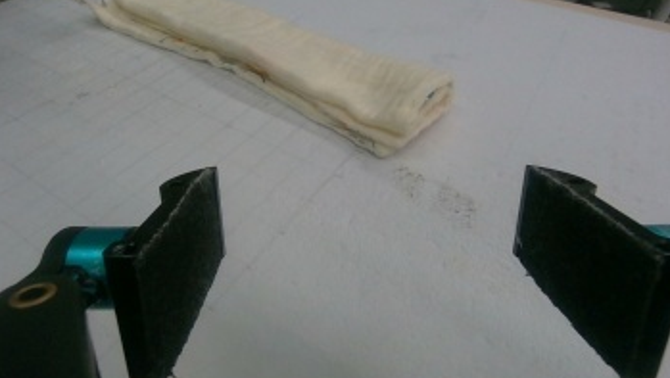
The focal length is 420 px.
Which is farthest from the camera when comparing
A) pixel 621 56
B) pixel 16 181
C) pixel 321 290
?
pixel 621 56

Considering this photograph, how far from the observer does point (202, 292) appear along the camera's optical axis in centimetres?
9.1

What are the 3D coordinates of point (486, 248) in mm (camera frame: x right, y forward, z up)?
(71, 199, -28)

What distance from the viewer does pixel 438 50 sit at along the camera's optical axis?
32.8 cm

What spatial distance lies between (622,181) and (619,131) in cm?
4.8

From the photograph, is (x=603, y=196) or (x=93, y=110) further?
(x=93, y=110)

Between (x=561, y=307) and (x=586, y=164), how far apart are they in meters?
0.185

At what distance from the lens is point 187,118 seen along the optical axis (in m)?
0.262

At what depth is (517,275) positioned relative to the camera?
0.619 feet

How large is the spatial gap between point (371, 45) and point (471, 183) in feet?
0.526

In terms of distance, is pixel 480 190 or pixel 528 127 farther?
pixel 528 127

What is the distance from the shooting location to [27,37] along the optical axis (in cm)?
33.4

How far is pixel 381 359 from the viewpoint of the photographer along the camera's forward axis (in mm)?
161

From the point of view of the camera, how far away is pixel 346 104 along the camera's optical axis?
246 mm

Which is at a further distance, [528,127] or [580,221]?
[528,127]

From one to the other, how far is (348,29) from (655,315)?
1.072 feet

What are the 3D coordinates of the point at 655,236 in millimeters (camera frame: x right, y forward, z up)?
(53, 70, -8)

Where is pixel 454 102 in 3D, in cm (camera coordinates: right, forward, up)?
(8.0, 28.0, 5.8)

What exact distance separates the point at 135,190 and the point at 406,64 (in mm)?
179

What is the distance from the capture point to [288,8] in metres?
0.379

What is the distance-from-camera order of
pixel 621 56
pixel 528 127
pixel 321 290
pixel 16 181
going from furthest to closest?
pixel 621 56 > pixel 528 127 > pixel 16 181 > pixel 321 290

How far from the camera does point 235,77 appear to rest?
0.296 m

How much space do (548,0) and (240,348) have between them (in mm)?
423
